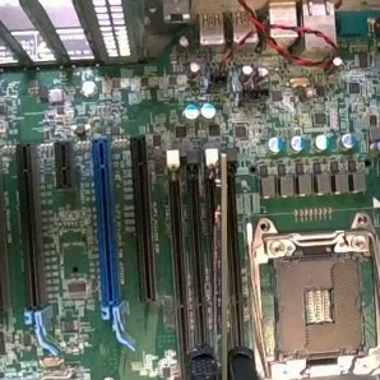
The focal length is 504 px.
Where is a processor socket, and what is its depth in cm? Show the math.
Position in the image: (321, 298)
Edge pixels: (313, 230), (324, 378)
Size in pixels = sqrt((324 - 313)^2 + (378 - 230)^2) = 148 px
True size: about 8.4 cm
Depth = focal length * true size / size in pixels = 504 * 8.4 / 148 = 28.6 cm
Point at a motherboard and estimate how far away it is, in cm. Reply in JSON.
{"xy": [81, 285], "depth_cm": 27.8}
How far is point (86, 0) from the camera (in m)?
0.199
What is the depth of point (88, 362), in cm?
28.0
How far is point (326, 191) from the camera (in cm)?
28.0
